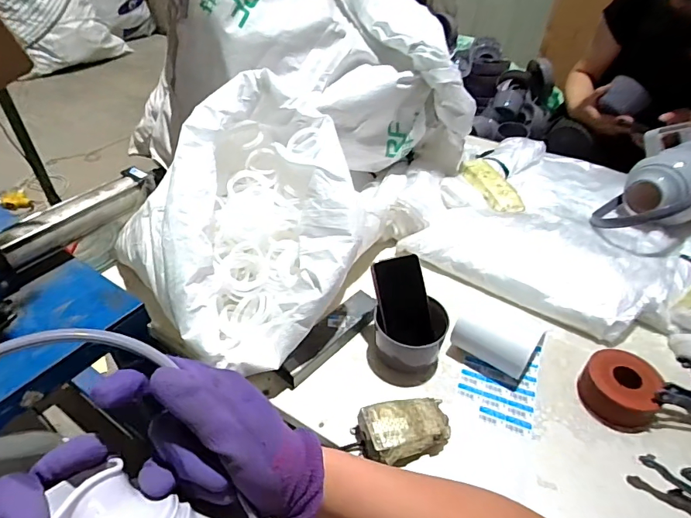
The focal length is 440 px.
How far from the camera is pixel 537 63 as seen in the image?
166.0 centimetres

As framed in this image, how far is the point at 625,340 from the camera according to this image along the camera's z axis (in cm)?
72.8

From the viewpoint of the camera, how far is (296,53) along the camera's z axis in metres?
0.824

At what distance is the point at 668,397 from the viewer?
586 mm

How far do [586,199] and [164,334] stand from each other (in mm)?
851

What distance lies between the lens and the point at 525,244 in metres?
0.831

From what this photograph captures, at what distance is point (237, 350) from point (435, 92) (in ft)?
1.973

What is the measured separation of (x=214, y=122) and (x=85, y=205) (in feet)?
0.957

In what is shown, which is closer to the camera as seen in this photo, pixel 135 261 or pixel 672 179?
pixel 135 261

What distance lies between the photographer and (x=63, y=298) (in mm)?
691

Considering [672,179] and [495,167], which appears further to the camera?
[495,167]

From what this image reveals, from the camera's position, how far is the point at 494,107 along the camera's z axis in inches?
64.30

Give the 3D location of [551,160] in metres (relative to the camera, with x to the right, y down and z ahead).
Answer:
(0.509, -0.245, 1.100)

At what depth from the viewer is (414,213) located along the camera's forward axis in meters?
0.865

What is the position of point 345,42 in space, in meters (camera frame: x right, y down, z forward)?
(0.001, -0.417, 0.855)

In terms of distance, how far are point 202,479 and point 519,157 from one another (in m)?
0.994

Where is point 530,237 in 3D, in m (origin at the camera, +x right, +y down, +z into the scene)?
(0.347, -0.040, 0.834)

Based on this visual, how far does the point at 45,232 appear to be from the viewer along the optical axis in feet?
2.290

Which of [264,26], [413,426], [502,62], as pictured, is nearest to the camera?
[413,426]

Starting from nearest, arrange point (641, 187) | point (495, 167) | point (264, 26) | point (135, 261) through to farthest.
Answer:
point (135, 261) < point (264, 26) < point (641, 187) < point (495, 167)

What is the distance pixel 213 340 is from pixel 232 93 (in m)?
0.370

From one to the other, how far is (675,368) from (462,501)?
1.536 ft

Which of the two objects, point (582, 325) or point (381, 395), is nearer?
point (381, 395)
